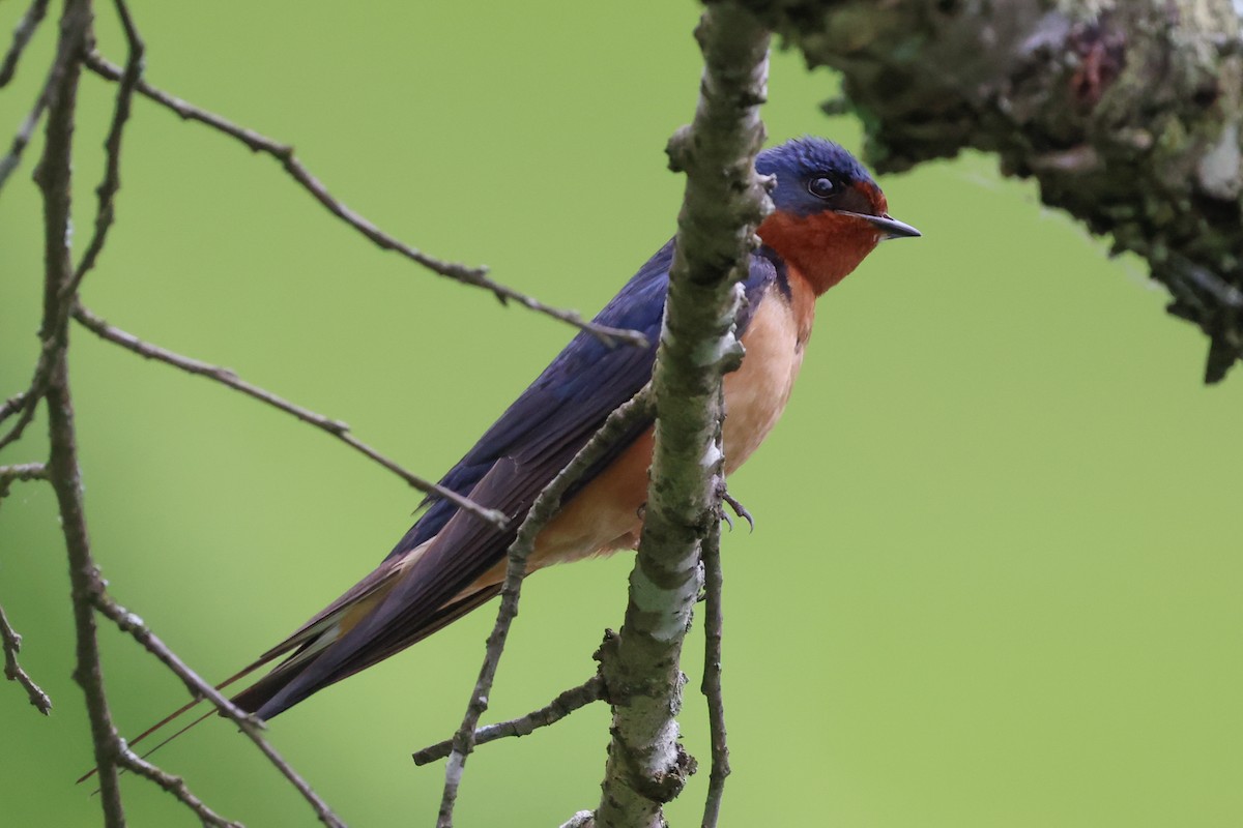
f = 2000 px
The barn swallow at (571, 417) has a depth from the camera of 0.341m.
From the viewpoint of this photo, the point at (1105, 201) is 0.217m away.
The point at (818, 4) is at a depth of 0.205m.
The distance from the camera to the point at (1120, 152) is 0.212m.
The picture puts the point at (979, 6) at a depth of 0.205m.
